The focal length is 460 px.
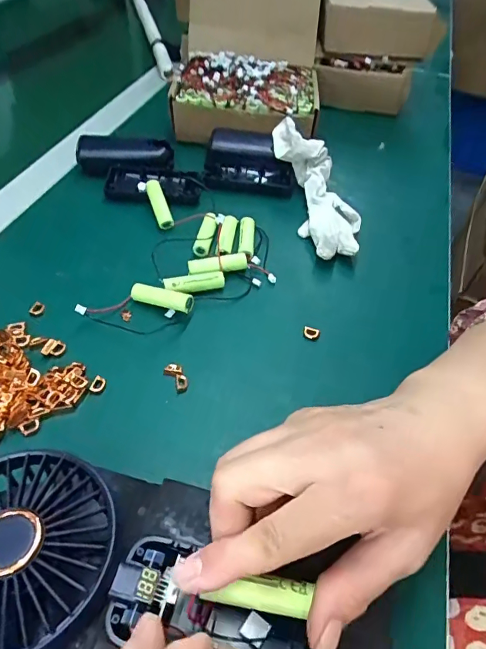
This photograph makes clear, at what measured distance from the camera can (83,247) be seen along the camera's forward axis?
1.376 ft

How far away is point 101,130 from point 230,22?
10.19 inches

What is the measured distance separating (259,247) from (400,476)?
11.31 inches

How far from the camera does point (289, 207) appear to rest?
0.47m

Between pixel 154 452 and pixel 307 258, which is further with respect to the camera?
pixel 307 258

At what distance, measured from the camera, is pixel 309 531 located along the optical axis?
18.4 cm

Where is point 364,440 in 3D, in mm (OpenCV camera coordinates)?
(52, 50, 200)

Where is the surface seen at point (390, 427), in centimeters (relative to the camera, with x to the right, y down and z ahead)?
(6.8, 4.7, 21.2)

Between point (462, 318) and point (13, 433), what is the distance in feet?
1.04

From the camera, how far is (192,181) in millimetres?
476

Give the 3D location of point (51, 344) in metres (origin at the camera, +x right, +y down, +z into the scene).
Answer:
(-0.140, 0.015, 0.340)

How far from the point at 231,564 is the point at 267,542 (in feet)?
0.06

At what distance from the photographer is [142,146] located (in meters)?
0.50

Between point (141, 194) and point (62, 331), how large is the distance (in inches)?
6.98

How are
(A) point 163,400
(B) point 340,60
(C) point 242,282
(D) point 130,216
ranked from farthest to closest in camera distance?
(B) point 340,60 → (D) point 130,216 → (C) point 242,282 → (A) point 163,400

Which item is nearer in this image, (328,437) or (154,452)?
(328,437)

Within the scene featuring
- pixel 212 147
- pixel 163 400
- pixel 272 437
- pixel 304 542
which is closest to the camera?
pixel 304 542

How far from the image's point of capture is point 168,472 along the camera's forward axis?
27.8cm

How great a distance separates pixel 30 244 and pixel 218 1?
0.49m

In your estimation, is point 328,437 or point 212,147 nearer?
point 328,437

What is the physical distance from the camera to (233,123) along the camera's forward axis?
530mm

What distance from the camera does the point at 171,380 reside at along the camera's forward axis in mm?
328

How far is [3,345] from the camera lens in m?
0.34
